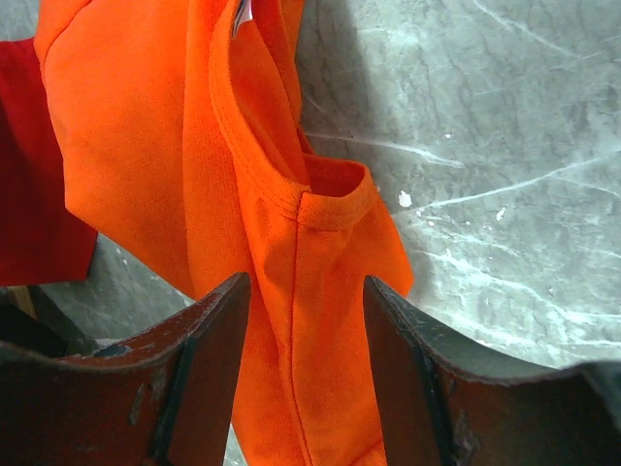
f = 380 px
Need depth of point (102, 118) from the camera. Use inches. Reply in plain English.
Relative to the camera, point (102, 118) sits at a depth of 7.4 inches.
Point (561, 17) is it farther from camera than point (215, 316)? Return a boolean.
true
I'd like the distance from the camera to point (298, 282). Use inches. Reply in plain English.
In camera coordinates, point (298, 282) has a depth of 6.4 inches.
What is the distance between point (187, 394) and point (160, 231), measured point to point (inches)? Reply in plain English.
distance from point (187, 394) to point (160, 231) is roughly 5.2 inches
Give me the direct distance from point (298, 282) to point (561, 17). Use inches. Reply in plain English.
Straight-line distance, point (298, 282) to point (561, 17): 6.2 inches.
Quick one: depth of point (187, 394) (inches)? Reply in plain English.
The camera sees point (187, 394) at a depth of 3.2 inches.
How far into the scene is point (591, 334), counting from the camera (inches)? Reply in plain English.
Point (591, 334) has a depth from the camera of 7.1 inches.
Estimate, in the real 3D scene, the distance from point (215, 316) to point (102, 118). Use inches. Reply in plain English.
The Euclidean distance from point (215, 316) to point (102, 118) measures 5.5 inches.
